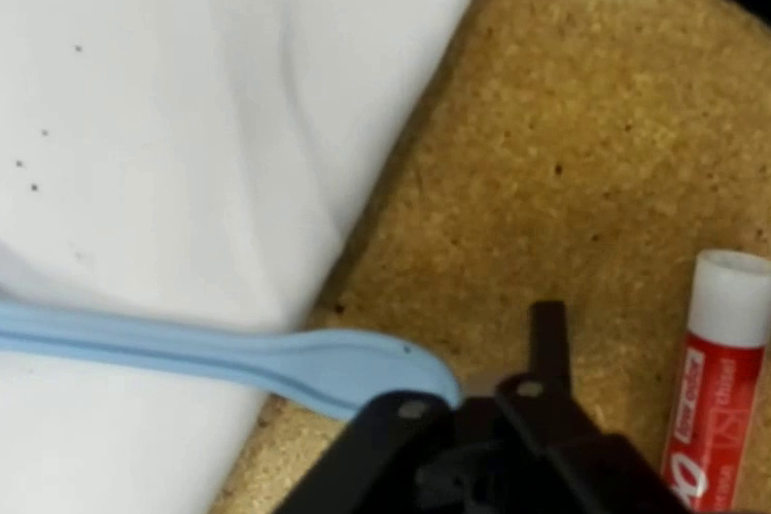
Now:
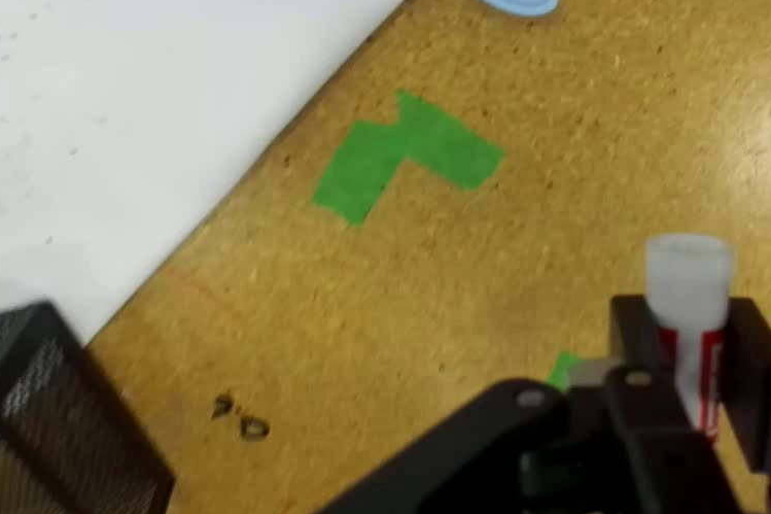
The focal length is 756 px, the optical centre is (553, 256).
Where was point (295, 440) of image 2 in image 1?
out of view
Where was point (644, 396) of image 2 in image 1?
on the gripper
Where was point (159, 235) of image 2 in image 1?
out of view
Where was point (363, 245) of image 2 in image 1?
out of view
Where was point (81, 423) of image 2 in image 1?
out of view
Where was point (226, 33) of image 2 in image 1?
out of view
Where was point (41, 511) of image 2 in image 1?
out of view
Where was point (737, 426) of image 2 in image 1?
on the gripper
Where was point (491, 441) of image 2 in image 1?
on the gripper
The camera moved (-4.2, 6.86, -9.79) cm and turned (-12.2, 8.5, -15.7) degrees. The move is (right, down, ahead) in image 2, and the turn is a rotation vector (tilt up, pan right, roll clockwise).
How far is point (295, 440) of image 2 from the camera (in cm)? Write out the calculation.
Match in image 1: out of view, so can't triangulate
Depth by eye ≈ 33.8 cm
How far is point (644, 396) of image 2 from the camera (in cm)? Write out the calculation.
Match in image 1: it moves with the camera, so can't triangulate
Depth by eye ≈ 12.3 cm
